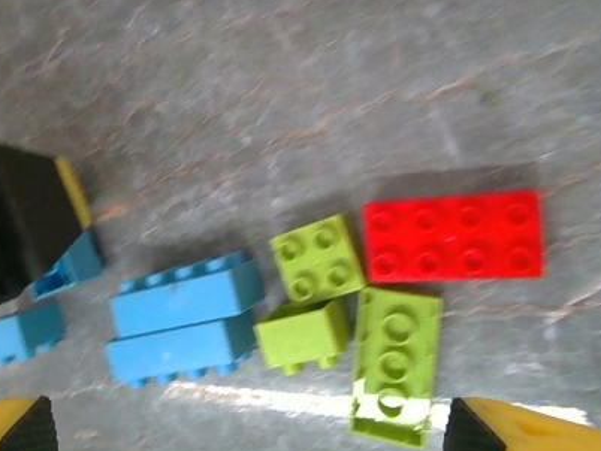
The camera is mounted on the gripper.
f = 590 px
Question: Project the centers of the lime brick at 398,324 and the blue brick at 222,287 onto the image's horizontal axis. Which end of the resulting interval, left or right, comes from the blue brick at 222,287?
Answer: left

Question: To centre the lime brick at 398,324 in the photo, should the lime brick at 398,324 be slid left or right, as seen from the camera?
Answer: left

